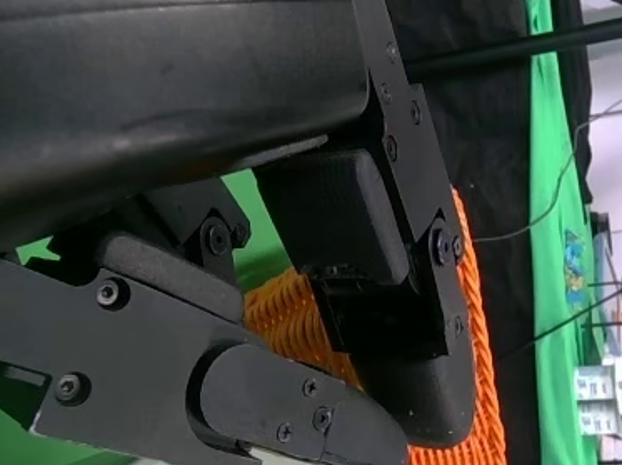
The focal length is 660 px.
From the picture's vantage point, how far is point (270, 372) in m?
0.10

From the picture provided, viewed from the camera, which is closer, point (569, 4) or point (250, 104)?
point (250, 104)

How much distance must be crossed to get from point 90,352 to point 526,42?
828mm

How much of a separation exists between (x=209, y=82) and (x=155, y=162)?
0.01 metres

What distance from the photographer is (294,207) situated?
119 mm

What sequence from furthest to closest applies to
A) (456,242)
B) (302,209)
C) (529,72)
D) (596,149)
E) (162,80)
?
(596,149)
(529,72)
(456,242)
(302,209)
(162,80)

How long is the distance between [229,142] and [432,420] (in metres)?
0.09

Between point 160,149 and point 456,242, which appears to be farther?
point 456,242

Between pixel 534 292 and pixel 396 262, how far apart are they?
32.49 inches

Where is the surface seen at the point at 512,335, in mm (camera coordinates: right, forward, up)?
(290, 908, -148)

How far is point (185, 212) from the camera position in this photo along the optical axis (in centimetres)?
11.8

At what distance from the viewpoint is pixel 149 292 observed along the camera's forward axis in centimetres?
8.9

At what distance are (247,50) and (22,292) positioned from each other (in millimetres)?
37

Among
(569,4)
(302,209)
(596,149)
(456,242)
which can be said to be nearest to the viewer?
(302,209)

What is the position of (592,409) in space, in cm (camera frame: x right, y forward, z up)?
(42.6, 92.9, -26.6)

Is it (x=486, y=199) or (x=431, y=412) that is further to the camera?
(x=486, y=199)

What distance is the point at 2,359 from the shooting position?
0.07 meters

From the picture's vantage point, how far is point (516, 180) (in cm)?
87.1

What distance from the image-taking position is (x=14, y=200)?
0.06m

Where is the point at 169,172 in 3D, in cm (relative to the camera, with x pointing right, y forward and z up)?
(-1.5, 7.4, 0.6)

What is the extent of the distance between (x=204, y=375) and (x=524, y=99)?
0.84 metres

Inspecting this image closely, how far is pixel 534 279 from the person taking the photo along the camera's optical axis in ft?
2.89

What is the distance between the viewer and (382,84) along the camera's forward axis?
0.12m
